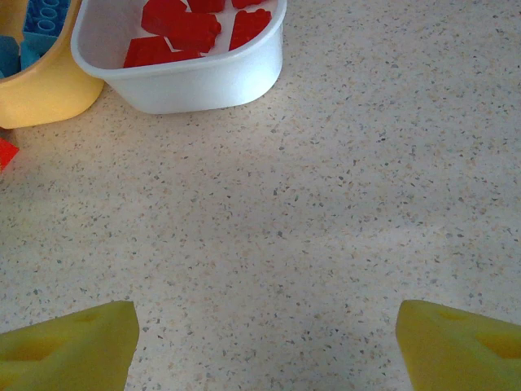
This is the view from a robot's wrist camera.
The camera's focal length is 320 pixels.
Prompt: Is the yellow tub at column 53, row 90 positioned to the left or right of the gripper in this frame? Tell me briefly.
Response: Left, that's it.

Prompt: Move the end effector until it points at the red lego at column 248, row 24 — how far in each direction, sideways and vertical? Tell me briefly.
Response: 14 mm to the left and 86 mm up.

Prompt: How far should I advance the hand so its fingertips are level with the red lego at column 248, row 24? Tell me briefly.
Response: Close to 239 mm.

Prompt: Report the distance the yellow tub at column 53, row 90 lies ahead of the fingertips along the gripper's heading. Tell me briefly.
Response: About 192 mm along the axis.

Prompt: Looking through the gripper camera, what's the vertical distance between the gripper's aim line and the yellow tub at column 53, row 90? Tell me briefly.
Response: You need 39 mm up.

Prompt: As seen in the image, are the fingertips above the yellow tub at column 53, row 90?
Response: No.

